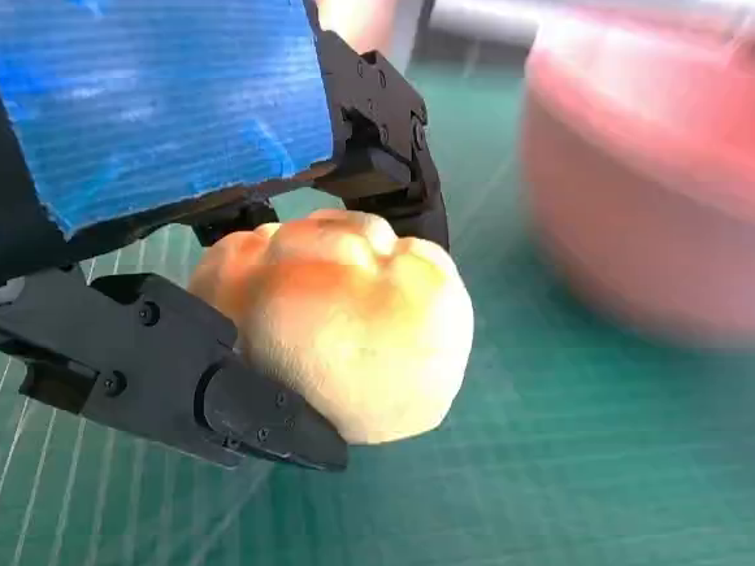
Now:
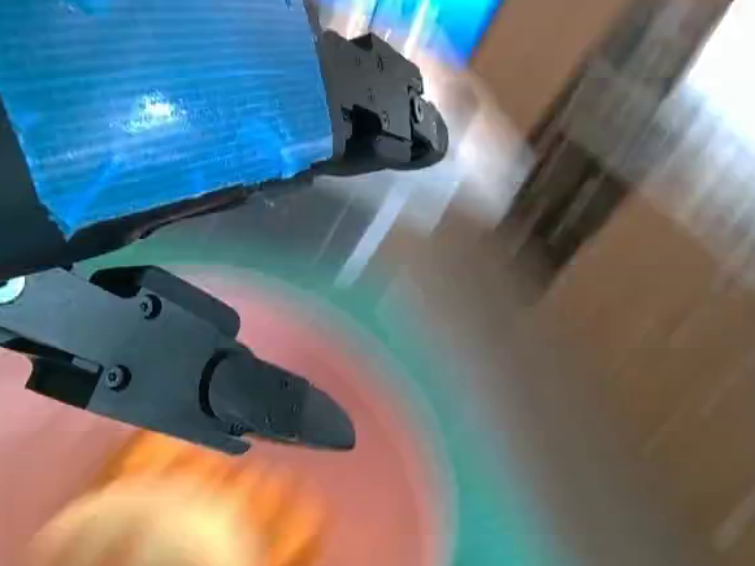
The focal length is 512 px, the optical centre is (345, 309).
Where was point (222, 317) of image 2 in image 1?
on the gripper
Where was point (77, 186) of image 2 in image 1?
on the gripper
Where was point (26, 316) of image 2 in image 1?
on the gripper
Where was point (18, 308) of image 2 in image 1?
on the gripper
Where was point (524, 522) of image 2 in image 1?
out of view
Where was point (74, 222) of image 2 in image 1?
on the gripper
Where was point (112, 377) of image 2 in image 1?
on the gripper
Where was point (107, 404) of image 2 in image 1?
on the gripper
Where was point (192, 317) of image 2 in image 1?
on the gripper
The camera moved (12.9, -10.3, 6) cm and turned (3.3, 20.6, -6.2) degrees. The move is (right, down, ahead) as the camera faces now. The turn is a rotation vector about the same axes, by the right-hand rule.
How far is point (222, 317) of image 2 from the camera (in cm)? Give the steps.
Same point in image 1: it moves with the camera, so can't triangulate
Depth ~ 9.9 cm
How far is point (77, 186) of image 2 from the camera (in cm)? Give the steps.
Same point in image 1: it moves with the camera, so can't triangulate
Depth ~ 5.5 cm
